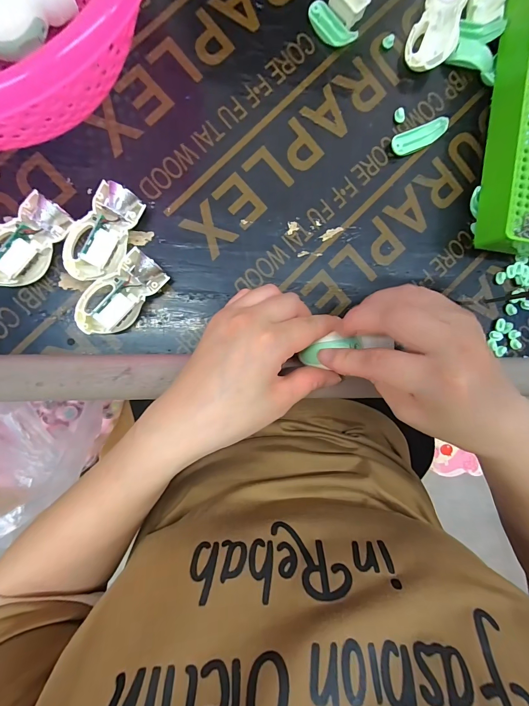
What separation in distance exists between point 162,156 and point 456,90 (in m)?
0.242

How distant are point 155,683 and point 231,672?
0.034 metres

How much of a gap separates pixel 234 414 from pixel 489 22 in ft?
1.172

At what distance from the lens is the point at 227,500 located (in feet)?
0.778

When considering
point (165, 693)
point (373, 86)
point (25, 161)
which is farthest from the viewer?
point (373, 86)

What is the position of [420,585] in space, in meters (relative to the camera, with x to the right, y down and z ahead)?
(0.089, 0.132, 0.177)

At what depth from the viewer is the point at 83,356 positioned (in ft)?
0.744

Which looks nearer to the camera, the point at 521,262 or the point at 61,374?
the point at 61,374

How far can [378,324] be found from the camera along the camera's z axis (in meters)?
0.180

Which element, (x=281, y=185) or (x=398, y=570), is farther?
(x=281, y=185)

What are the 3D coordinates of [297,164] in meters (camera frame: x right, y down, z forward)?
(0.025, -0.146, 0.241)

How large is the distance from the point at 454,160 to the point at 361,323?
182mm

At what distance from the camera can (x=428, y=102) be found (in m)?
0.250

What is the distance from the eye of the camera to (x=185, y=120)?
22.9 cm

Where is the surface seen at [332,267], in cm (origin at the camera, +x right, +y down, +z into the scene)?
(5.5, -6.8, 24.9)

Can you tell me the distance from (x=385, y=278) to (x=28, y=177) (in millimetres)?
274

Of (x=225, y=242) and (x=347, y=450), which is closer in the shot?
(x=225, y=242)

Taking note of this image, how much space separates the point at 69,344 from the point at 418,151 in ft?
1.006

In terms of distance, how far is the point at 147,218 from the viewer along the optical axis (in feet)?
0.755

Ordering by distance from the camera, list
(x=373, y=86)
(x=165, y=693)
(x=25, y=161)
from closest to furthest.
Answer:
(x=165, y=693) < (x=25, y=161) < (x=373, y=86)

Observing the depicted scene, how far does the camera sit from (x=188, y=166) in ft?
0.760

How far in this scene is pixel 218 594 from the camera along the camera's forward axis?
17.1 cm

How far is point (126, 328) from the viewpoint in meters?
0.227
